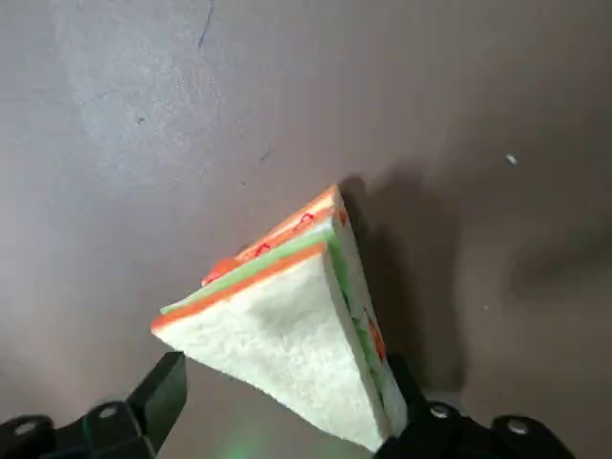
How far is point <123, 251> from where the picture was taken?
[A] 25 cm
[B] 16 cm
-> A
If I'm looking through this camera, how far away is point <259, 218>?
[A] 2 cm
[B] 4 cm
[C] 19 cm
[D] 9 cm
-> C
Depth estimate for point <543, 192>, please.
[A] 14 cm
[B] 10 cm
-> A
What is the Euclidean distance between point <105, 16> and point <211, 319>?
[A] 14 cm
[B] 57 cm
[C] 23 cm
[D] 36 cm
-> A
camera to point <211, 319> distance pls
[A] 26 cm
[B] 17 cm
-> B
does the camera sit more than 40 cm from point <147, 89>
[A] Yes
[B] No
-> B
